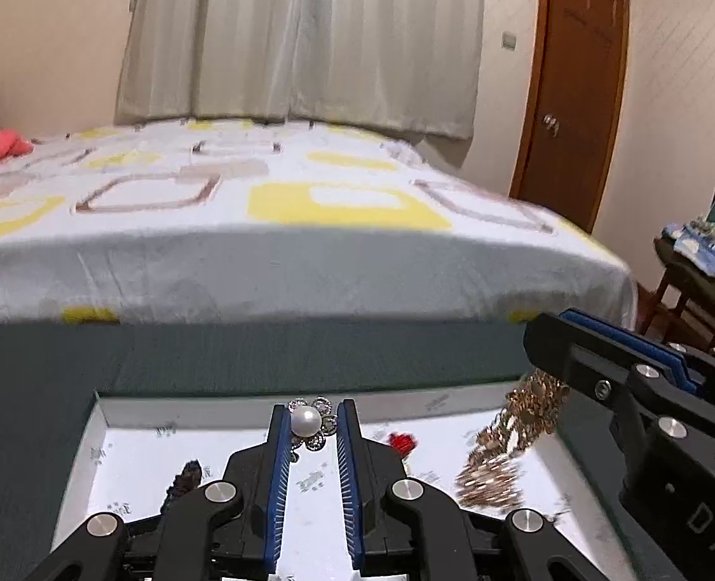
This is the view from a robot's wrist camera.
Input: How far from the camera would you say point (86, 269) is? Reply in plain English.
Output: 0.372 m from the camera.
Input: Estimate the camera's range to point (424, 185). Reply in plain English.
Output: That's 0.733 m.
Input: If you measured from the camera, how much farther would point (600, 54) be than point (441, 211)? Reply in plain English.
Output: About 1.202 m.
